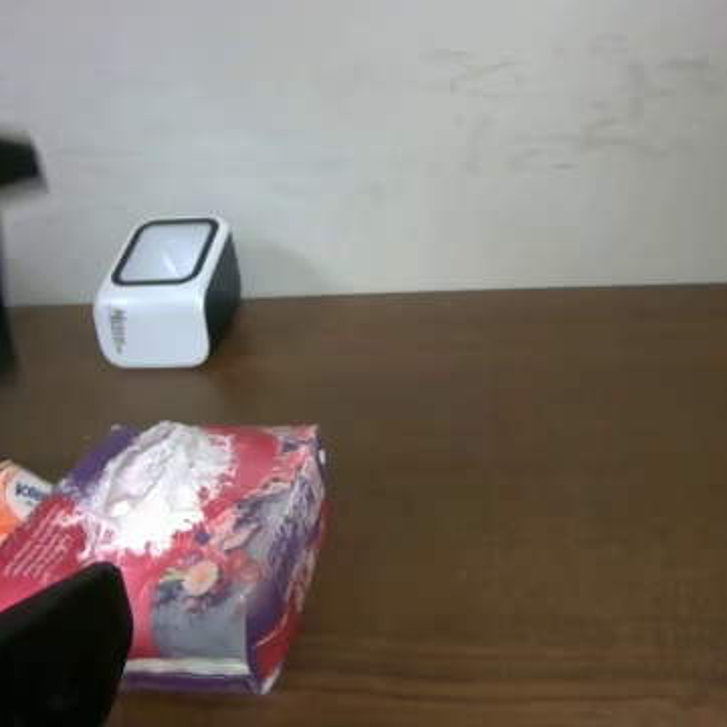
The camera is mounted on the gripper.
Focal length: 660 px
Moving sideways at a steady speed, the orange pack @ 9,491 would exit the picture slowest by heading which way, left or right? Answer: right
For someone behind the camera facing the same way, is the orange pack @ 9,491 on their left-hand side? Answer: yes
